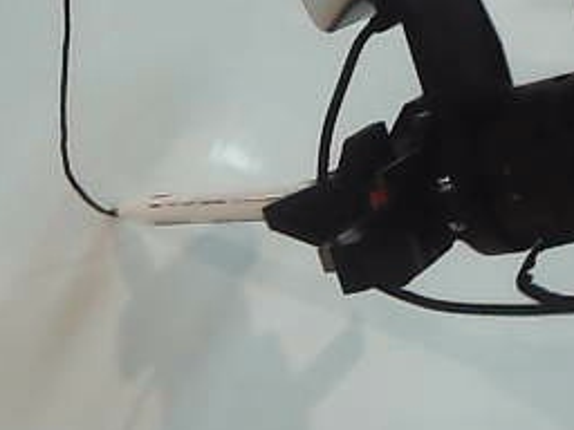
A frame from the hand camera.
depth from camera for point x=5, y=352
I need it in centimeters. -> roughly 50.9 centimeters
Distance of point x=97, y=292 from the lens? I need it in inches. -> roughly 20.6 inches
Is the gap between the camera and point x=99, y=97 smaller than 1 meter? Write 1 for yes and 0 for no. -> 1
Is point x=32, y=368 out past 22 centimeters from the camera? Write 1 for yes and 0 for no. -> 1
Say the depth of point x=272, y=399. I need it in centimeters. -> roughly 58.9 centimeters
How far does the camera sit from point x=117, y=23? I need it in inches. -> roughly 19.5 inches
